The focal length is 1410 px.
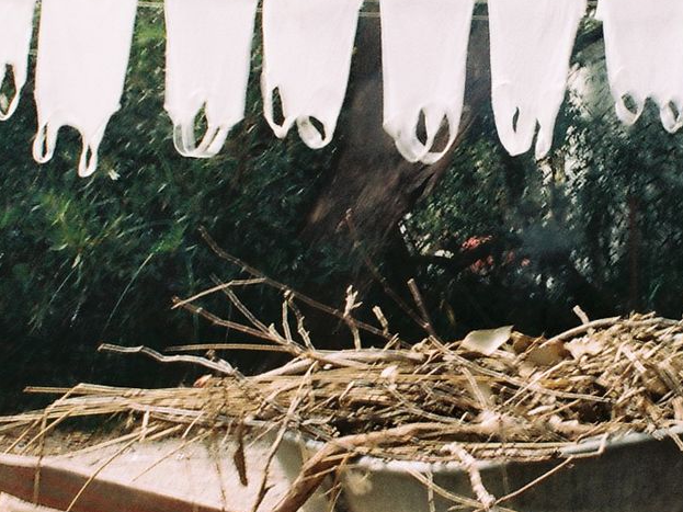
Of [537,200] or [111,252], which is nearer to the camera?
[111,252]

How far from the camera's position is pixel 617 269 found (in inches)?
408

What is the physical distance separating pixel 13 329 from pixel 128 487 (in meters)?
6.24

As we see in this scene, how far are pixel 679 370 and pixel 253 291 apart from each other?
6.21m

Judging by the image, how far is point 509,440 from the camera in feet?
8.85

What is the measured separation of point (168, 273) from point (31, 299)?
0.81 metres

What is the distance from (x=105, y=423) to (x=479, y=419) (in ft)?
19.3

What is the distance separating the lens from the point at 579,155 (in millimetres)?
10423

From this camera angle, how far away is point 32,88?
28.9 feet

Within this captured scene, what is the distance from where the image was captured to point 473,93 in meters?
9.51

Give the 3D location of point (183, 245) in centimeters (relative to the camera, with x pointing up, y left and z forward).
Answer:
(7, 93, 858)

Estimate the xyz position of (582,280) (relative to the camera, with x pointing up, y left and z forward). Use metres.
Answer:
(-0.18, -1.79, 10.36)

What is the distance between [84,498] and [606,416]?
1.07m

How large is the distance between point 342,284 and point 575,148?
237 centimetres

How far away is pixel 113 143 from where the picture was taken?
8.62m

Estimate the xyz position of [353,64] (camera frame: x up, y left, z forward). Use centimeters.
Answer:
(122, -8, 898)

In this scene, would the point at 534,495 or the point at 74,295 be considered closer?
the point at 534,495

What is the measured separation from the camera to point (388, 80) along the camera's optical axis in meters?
6.31

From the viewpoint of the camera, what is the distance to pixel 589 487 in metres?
2.60

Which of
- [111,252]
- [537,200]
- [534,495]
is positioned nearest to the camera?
[534,495]

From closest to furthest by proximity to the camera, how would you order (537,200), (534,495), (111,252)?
(534,495), (111,252), (537,200)

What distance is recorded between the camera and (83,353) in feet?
29.9
